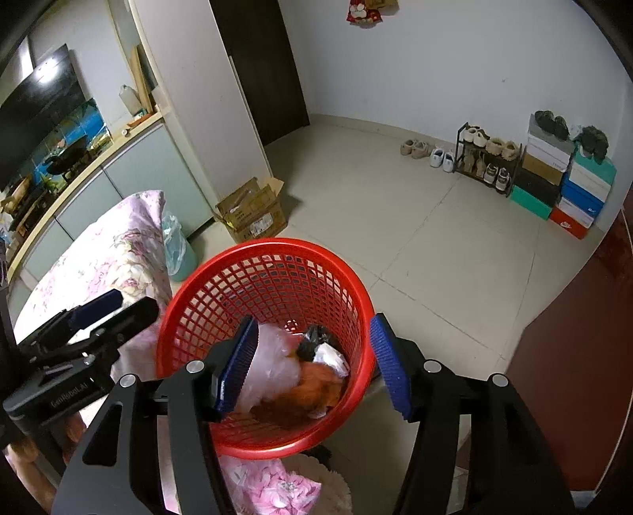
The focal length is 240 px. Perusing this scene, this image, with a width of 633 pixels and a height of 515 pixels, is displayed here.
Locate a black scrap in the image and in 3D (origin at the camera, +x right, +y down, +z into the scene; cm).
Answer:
(315, 337), at (0.1, 10.0, 30.5)

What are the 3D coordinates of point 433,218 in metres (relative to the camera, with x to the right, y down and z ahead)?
(0.596, -0.210, 1.105)

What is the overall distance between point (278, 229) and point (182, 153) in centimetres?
65.1

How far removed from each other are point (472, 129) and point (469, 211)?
20.94 inches

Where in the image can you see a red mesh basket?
[269,277]

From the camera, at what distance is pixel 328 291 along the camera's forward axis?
249 mm

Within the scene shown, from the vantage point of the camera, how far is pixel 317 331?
1.029 feet

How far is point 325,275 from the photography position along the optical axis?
0.23 m

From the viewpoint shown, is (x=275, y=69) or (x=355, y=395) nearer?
(x=355, y=395)

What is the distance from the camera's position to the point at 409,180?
1.31 m

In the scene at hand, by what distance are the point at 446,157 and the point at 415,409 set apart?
5.393 feet

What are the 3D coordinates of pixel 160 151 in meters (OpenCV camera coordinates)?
(-0.777, -0.545, 0.957)

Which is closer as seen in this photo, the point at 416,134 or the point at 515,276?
the point at 515,276

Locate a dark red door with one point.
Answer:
(574, 376)

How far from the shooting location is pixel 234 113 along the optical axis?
2.944 feet

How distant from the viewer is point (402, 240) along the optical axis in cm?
106.0

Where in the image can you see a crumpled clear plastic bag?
[273, 365]

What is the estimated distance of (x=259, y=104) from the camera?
176.0 cm

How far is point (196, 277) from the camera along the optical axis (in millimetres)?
237

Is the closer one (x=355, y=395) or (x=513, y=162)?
(x=355, y=395)
